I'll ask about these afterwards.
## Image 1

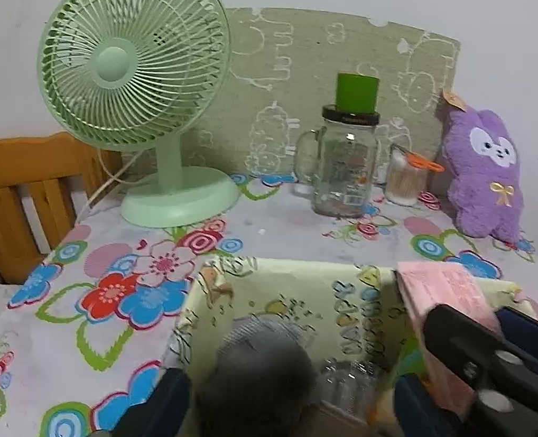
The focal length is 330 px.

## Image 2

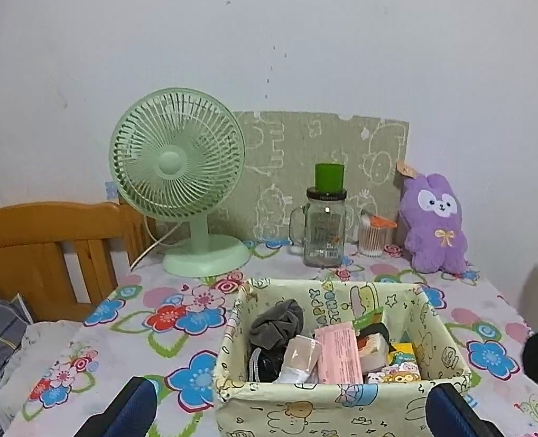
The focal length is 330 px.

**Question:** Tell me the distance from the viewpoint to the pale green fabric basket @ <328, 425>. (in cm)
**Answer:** 19.5

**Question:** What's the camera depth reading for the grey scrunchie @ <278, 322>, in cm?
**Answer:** 29.1

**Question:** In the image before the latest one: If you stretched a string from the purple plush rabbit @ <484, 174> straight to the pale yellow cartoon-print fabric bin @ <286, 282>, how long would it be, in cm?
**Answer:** 38.5

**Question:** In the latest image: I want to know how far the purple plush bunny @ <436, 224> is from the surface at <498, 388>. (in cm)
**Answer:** 35.3

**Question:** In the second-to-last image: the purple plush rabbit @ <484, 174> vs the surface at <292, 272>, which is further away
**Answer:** purple plush rabbit @ <484, 174>

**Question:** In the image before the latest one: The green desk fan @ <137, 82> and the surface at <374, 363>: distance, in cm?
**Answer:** 31.2

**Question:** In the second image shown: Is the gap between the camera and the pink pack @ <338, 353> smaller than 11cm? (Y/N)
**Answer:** N

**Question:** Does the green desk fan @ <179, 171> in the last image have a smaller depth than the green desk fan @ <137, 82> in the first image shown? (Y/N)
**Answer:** N

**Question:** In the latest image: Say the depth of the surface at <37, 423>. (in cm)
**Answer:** 23.4

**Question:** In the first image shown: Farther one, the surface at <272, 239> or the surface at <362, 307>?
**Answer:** surface at <272, 239>

